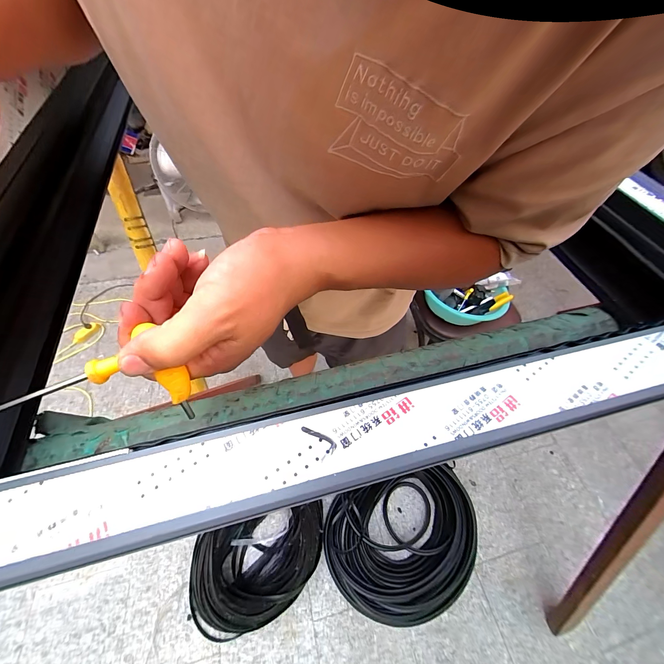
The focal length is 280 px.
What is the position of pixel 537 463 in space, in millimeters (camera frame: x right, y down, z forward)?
(955, 610, 1325)

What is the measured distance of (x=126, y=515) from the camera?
13.0cm

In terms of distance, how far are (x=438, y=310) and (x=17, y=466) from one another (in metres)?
1.153

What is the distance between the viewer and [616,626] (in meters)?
1.072

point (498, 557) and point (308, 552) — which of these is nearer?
point (308, 552)

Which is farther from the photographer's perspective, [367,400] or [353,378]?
[353,378]

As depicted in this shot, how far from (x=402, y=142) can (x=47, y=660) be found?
1690 millimetres

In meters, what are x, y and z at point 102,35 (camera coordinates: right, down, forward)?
(-0.171, -0.220, 0.211)

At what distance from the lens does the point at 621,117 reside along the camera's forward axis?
0.145 metres

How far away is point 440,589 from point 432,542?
14.1cm

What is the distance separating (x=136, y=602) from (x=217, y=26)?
152.7 centimetres

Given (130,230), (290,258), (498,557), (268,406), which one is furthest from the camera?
(498,557)

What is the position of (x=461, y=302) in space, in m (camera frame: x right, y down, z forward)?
(0.506, -0.114, 1.112)

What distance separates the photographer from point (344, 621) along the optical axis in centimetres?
98.0

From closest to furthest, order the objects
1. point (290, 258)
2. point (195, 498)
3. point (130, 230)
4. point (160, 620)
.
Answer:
point (195, 498), point (290, 258), point (130, 230), point (160, 620)

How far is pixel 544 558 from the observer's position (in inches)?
45.74

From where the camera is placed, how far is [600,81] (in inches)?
5.49

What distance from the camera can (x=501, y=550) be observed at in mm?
1147

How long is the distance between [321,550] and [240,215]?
1203 millimetres

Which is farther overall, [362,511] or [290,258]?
[362,511]

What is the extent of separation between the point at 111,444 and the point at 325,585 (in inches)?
46.01

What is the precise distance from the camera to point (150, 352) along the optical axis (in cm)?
15.5

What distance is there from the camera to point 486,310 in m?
1.052
